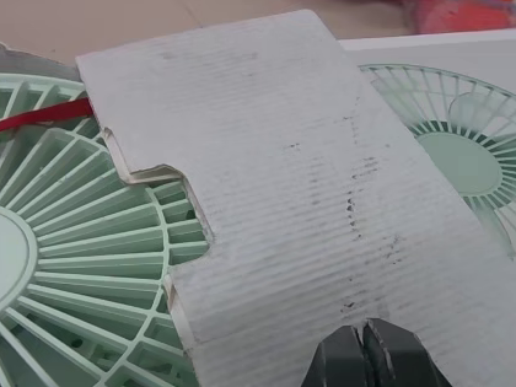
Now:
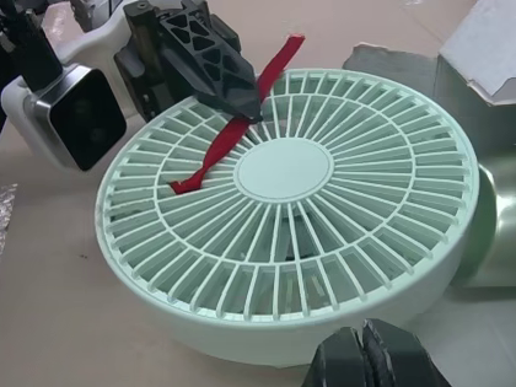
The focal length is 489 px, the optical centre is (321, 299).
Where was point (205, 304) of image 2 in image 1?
out of view
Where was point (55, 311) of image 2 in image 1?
out of view
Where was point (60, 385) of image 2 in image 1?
out of view
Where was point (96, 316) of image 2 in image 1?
out of view
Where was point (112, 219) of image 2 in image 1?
out of view
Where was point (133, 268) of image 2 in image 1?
out of view
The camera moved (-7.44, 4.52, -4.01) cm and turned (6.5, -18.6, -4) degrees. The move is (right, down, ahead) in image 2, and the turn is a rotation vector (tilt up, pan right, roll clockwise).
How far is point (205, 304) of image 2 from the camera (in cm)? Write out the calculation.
Same point in image 1: out of view, so can't triangulate
Depth ~ 13.7 cm
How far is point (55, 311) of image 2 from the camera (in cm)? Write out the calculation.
Same point in image 1: out of view, so can't triangulate
Depth ~ 22.8 cm
